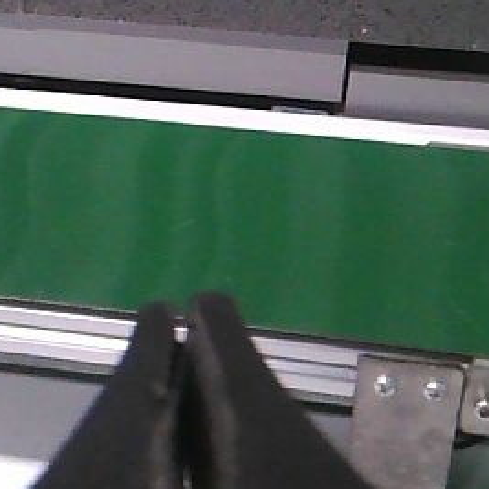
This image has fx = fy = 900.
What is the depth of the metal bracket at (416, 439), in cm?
28.8
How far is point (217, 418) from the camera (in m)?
0.084
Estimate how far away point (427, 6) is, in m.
0.564
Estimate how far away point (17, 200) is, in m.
0.371
